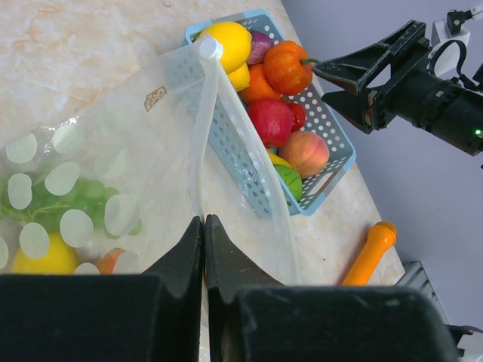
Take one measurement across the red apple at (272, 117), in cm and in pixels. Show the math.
Actual size ~ 7.4 cm
Edges: (263, 99), (284, 142)
Size in the image = sqrt((284 - 263)**2 + (142 - 99)**2) = 48 px
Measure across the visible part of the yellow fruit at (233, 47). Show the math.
Actual size ~ 6.2 cm
Edges: (215, 23), (245, 62)
Size in the image = sqrt((245 - 215)**2 + (62 - 23)**2) = 49 px
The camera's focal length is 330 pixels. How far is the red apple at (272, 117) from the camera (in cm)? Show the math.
Distance = focal length * actual size / size in the image = 330 * 7.4 / 48 = 50.9 cm
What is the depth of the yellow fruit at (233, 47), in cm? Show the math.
Distance = focal length * actual size / size in the image = 330 * 6.2 / 49 = 41.8 cm
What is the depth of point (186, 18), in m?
0.551
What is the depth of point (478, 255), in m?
0.639
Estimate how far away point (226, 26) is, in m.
0.421
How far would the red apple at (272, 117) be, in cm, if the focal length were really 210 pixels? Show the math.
Distance = focal length * actual size / size in the image = 210 * 7.4 / 48 = 32.4 cm
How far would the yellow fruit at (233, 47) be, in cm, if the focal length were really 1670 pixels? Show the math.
Distance = focal length * actual size / size in the image = 1670 * 6.2 / 49 = 211.3 cm
